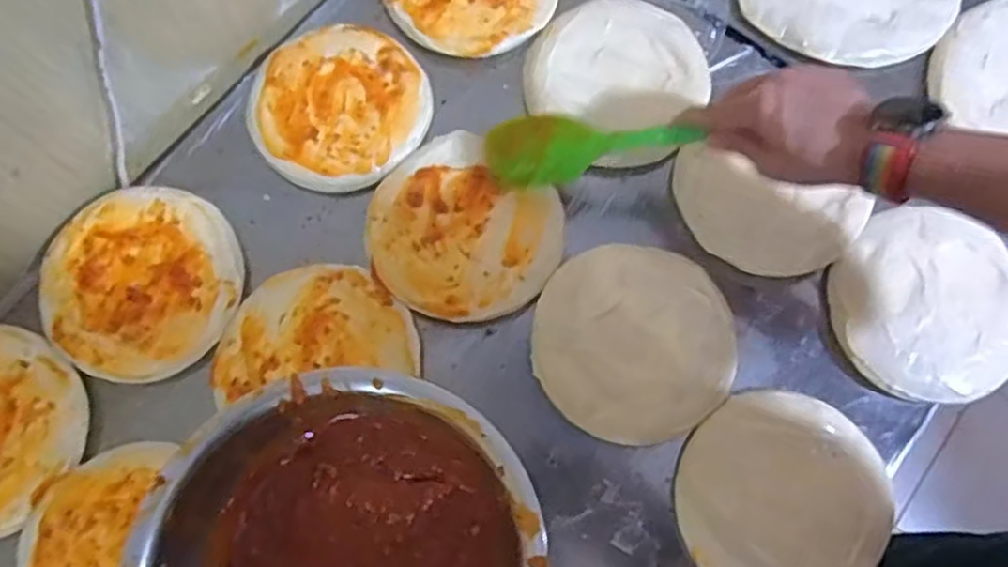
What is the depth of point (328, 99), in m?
0.599
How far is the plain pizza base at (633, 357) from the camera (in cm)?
54.3
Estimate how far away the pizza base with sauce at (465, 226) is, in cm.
57.4
